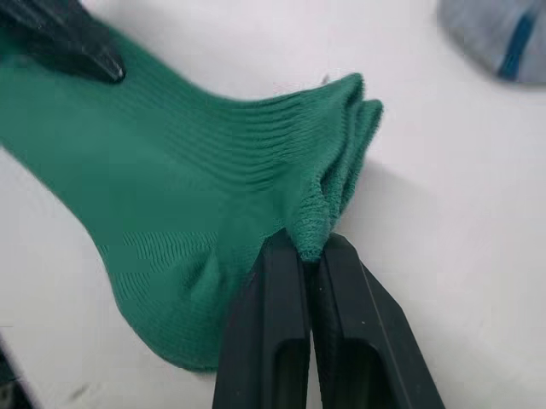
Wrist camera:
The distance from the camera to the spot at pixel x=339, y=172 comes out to 9.7 cm.
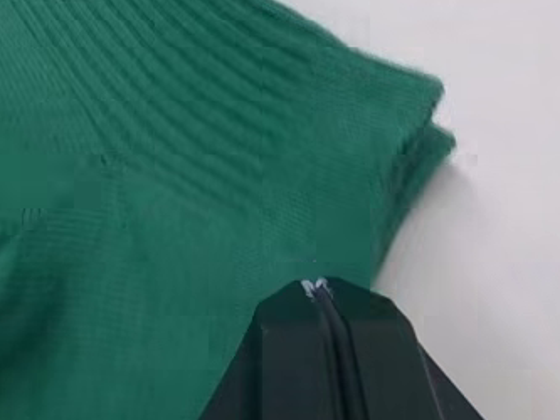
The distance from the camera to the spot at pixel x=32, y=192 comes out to 10.9 cm.
